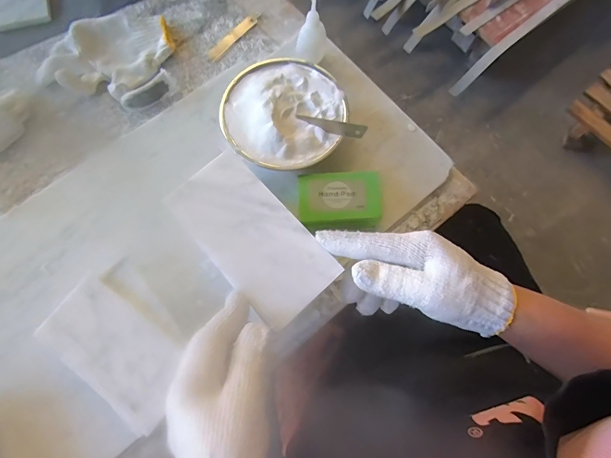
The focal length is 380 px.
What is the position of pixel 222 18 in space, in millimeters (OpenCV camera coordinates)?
(-120, -305, 543)

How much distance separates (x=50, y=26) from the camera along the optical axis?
0.53 meters

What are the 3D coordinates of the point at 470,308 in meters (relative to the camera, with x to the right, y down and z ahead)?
(0.128, 0.062, 0.292)

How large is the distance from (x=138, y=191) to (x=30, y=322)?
18.4cm

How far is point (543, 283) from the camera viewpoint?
4.713ft

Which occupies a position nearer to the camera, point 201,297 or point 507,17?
point 201,297

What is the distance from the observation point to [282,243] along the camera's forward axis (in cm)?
33.0

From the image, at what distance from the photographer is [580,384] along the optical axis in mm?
248

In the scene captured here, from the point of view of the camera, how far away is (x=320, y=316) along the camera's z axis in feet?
1.42

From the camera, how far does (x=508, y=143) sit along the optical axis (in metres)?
1.53

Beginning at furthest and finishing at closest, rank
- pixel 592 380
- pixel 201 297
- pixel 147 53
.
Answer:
pixel 147 53
pixel 201 297
pixel 592 380

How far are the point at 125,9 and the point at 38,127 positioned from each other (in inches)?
8.17

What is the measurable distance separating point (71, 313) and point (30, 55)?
381 mm

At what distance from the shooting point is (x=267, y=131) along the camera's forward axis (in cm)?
42.9

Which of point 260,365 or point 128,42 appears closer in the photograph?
point 260,365

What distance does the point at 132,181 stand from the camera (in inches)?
17.48

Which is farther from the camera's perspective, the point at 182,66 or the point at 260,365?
the point at 182,66

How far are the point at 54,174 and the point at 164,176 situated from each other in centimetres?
15.0

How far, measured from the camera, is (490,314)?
291 millimetres

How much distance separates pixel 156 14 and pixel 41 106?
20.3 cm

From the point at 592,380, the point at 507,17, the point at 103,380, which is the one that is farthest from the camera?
the point at 507,17

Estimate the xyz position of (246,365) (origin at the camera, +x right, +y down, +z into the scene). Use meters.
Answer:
(-0.041, 0.096, 0.265)

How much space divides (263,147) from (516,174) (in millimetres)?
1378
